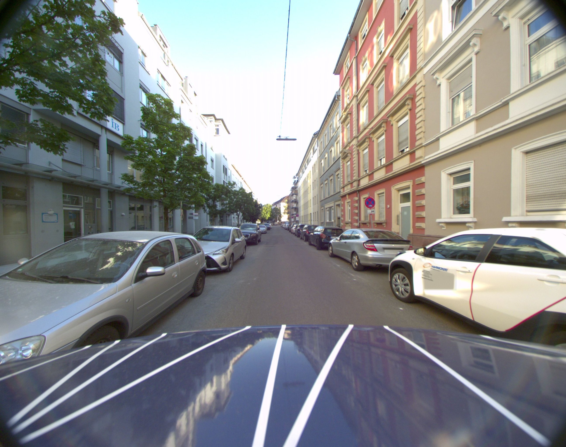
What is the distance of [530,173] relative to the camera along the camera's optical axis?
5.47m

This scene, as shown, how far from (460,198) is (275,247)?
1003 cm

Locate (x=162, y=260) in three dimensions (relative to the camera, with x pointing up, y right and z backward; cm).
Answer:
(-58, -204, -334)

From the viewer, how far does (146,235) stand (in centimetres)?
1530

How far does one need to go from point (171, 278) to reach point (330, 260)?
7058mm

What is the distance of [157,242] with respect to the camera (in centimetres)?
365

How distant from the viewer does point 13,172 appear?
6610 millimetres

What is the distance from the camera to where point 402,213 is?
11224mm

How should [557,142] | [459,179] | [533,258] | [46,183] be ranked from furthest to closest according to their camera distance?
1. [46,183]
2. [459,179]
3. [557,142]
4. [533,258]

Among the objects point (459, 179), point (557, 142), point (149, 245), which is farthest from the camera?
point (459, 179)

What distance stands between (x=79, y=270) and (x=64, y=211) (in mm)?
10439

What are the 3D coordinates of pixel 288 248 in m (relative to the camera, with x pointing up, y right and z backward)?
(-1.50, 0.31, -12.93)

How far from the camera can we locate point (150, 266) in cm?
310

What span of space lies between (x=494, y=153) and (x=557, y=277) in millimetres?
6574

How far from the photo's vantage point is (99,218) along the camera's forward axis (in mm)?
12847

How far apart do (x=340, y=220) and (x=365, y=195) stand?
6.04 metres

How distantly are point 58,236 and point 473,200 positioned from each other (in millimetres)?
16943

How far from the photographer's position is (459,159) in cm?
738

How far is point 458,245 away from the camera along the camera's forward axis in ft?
9.57

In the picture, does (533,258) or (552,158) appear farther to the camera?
(552,158)

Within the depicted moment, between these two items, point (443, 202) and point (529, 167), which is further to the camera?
point (443, 202)

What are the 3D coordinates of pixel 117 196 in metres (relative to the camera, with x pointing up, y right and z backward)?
(1.83, -10.34, -12.36)

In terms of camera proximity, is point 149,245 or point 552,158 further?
point 552,158
